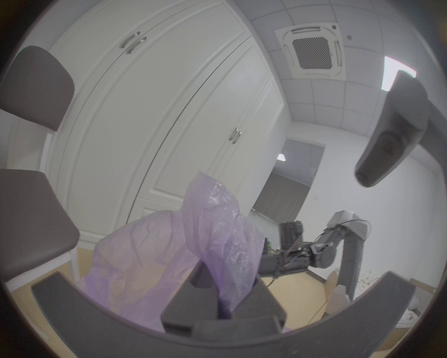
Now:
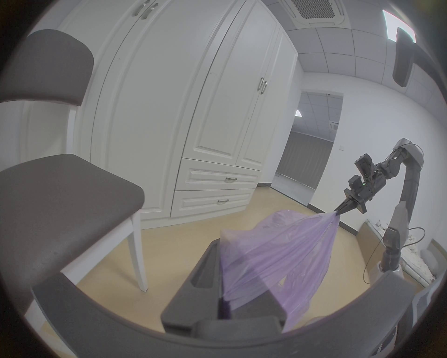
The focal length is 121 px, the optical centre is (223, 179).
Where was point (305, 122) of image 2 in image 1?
[288, 166]
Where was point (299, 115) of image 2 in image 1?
[283, 159]
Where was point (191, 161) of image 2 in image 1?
[145, 200]
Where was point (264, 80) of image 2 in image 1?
[238, 130]
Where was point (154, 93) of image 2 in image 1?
[119, 133]
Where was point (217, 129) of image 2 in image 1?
[176, 174]
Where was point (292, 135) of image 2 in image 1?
[274, 177]
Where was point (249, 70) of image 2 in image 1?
[223, 120]
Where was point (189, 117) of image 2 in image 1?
[149, 161]
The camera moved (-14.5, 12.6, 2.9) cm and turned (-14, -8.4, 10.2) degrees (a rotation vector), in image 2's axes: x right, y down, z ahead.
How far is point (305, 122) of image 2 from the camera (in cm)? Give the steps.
Match in image 1: (288, 166)
Lens distortion: too large to triangulate
Estimated depth ≈ 442.0 cm
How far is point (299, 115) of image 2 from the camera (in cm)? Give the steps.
Match in image 1: (283, 159)
Lens distortion: too large to triangulate
Estimated depth ≈ 403.7 cm
